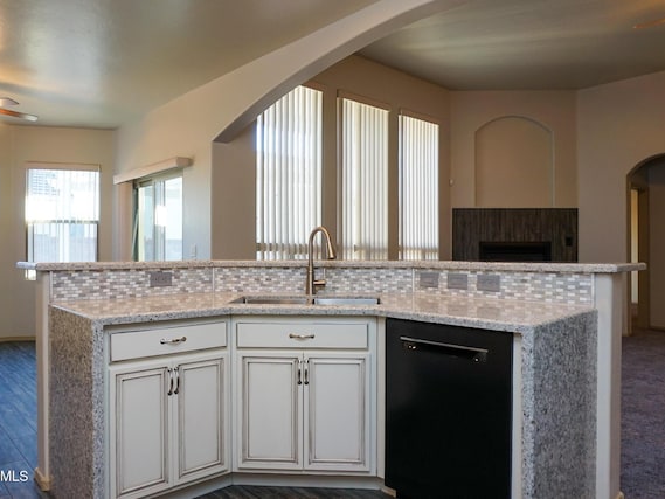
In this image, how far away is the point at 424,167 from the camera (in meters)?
6.30

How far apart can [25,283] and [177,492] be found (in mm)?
5220

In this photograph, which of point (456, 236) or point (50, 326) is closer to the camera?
point (50, 326)

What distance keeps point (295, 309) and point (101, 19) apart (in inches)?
96.2

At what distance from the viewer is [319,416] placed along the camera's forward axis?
7.65 feet

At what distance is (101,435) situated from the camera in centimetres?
193

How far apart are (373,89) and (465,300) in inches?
145

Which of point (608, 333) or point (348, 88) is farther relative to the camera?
point (348, 88)

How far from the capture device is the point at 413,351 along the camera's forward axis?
85.0 inches

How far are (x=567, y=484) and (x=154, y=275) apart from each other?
2.10m

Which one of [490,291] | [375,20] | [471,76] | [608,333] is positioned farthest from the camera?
[471,76]

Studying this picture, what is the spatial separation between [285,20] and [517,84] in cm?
407

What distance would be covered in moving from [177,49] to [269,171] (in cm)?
133

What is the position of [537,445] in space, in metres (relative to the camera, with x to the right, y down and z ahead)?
(0.71, 0.68, 1.81)

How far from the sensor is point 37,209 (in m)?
6.37

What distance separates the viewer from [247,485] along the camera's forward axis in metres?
2.42

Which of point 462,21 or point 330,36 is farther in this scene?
point 462,21

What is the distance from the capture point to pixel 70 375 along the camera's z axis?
2.10 meters

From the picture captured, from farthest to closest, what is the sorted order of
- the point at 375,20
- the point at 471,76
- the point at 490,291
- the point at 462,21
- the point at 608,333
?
1. the point at 471,76
2. the point at 462,21
3. the point at 375,20
4. the point at 490,291
5. the point at 608,333

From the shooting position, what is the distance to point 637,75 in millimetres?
6270

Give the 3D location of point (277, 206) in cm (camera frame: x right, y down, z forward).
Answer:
(-52, -41, 484)

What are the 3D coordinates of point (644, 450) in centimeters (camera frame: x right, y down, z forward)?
(171, 110, 288)

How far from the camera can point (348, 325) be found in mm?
2319
